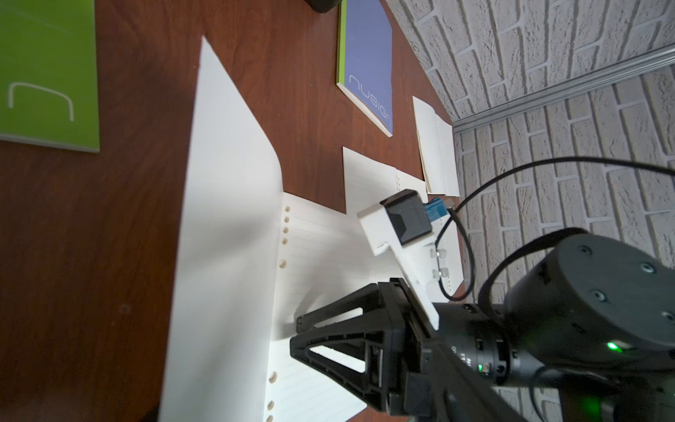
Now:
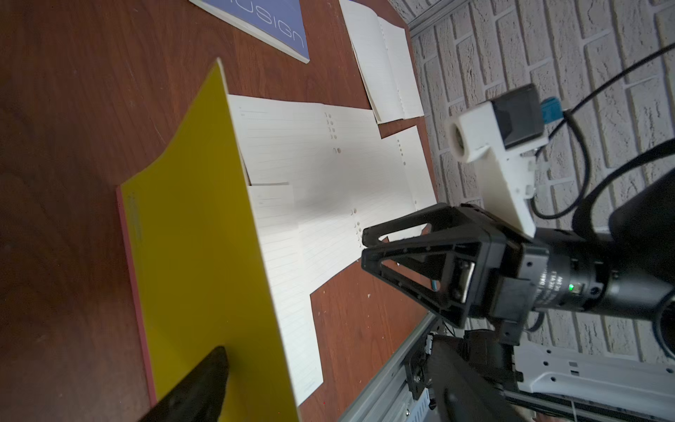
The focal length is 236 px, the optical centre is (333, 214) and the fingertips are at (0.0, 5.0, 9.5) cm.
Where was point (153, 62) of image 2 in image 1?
[312, 117]
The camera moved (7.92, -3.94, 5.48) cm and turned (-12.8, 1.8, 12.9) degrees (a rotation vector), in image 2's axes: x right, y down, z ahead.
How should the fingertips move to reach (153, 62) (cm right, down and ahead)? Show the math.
In image 1: (312, 117)
Lens distortion: small
Without the rotation = (312, 117) rotated by (12.8, -1.8, -12.9) degrees = (271, 57)
Parallax in x = 271 − 153 = 118 px
Pixels from centre = 271 − 333 = -62 px
Depth = (focal length × move right − pixels from centre × move ahead) / parallax = (236 × 7.92 − (-62) × 5.48) / 118 = (1869.12 − (-339.76)) / 118 = 2208.88 / 118 = 18.7 cm
Right of the camera ≈ -14.3 cm
Down from the camera ≈ -11.3 cm
From the fingertips = (right, down, depth) − fingertips = (-14.3, -11.3, 18.7) − (0.0, 5.0, 9.5) = (-14.3, -16.3, 9.2) cm
Between the fingers? no
